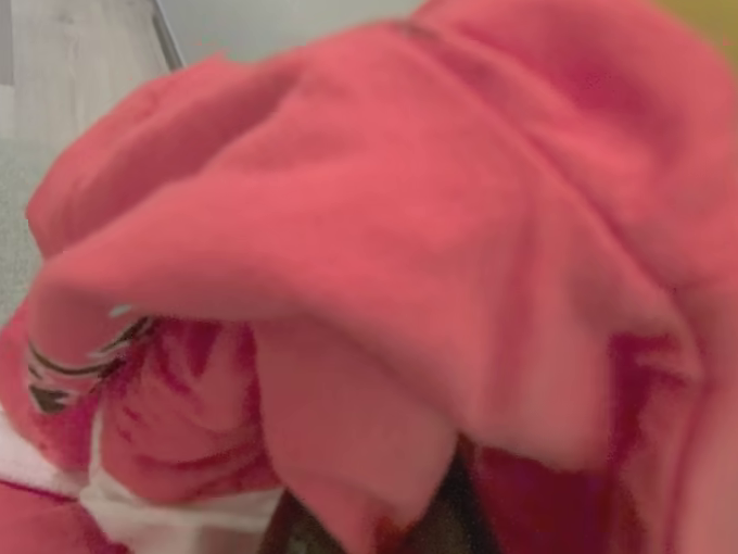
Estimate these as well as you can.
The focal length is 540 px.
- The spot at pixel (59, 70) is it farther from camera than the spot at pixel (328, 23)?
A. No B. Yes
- B
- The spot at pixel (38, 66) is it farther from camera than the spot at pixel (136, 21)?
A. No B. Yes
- A
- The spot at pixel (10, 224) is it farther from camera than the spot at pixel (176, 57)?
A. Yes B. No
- B
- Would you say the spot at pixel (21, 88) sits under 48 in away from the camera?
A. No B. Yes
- B
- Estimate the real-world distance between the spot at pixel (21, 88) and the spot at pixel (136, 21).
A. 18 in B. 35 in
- A
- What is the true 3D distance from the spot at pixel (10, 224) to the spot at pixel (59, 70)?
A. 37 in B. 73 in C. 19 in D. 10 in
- A
